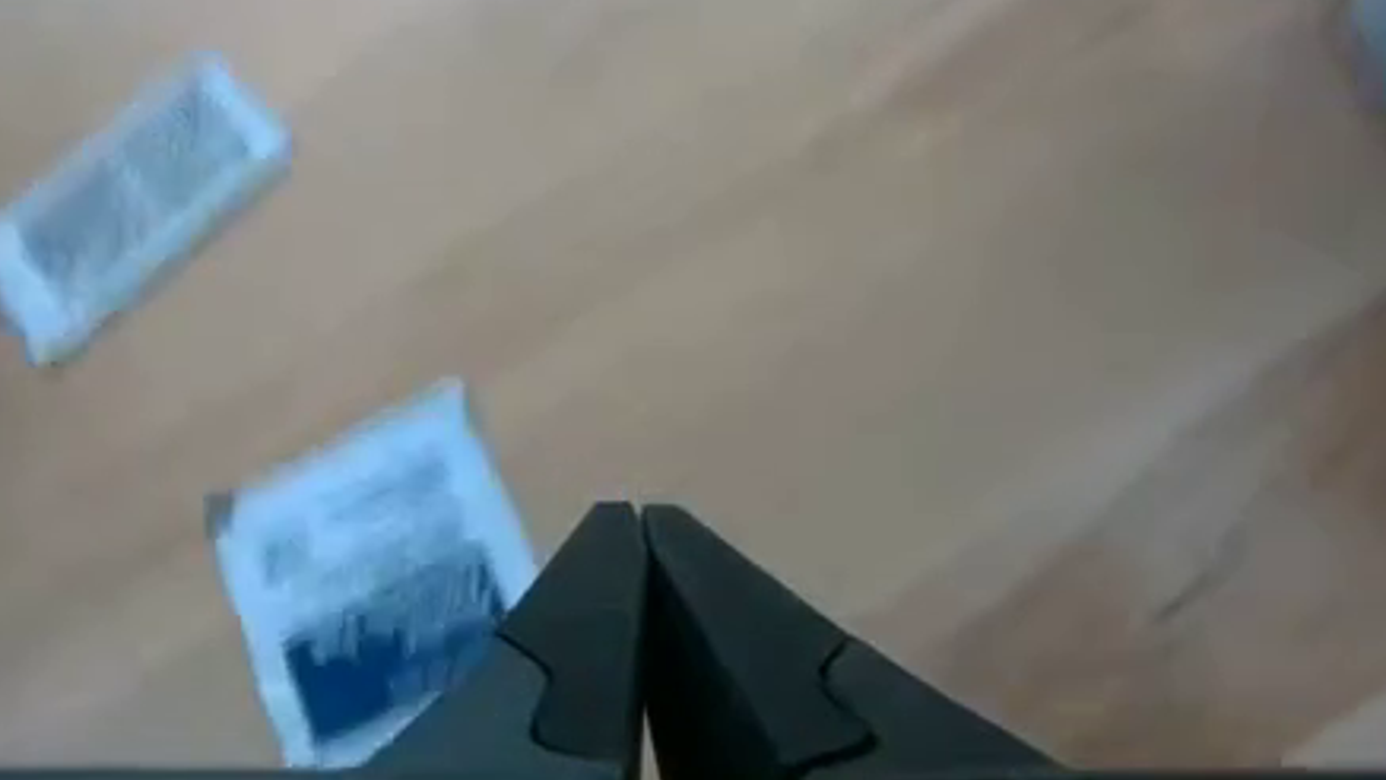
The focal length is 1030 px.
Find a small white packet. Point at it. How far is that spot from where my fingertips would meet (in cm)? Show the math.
Where the fingertips would meet: at (647, 561), depth ≈ 11.0 cm
Small white packet: at (372, 550), depth ≈ 17.0 cm
Forward = object depth - fingertip depth = 17.0 - 11.0 = 6.0 cm
Right of the fingertips ≈ -4.0 cm
Down from the fingertips ≈ 0.9 cm
Straight-line distance = √(forward² + right² + down²) = √(6.0² + (-4.0)² + 0.9²) = 7.3 cm
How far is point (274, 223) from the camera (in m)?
0.190
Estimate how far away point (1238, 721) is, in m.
0.141
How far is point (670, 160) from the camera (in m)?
0.180
